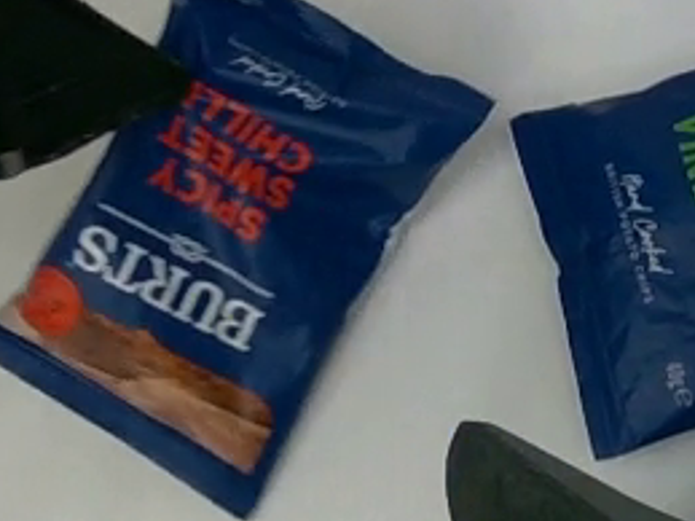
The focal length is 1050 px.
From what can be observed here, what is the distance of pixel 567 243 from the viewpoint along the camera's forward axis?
396 mm

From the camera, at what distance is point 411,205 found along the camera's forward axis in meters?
0.428

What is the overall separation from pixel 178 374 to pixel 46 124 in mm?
112

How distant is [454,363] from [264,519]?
9.9 cm

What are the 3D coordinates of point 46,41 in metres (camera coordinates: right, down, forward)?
(-0.101, -0.074, 0.346)

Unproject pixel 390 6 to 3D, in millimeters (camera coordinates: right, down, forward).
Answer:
(18, -114, 490)

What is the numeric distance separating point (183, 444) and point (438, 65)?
19.7 centimetres

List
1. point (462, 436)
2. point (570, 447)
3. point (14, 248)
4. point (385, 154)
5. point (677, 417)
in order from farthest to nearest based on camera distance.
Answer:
point (14, 248) > point (385, 154) > point (570, 447) > point (677, 417) > point (462, 436)

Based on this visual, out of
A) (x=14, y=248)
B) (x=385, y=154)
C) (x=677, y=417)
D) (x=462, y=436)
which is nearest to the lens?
(x=462, y=436)

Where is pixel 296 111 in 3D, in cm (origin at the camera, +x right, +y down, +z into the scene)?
(-2.1, -5.7, 40.9)

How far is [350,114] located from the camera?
41.4 centimetres

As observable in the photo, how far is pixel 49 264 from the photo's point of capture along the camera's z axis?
0.393m

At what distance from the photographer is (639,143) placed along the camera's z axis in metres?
0.391

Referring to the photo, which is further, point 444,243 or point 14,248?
point 14,248

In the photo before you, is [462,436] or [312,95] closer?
[462,436]

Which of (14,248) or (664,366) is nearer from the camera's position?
(664,366)

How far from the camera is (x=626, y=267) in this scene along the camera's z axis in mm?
377

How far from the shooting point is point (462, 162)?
44.9 cm

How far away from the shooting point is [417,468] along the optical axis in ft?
1.344

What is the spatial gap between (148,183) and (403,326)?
4.63 inches

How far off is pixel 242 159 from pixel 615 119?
0.445ft

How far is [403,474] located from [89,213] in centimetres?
15.6

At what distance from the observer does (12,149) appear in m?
0.336
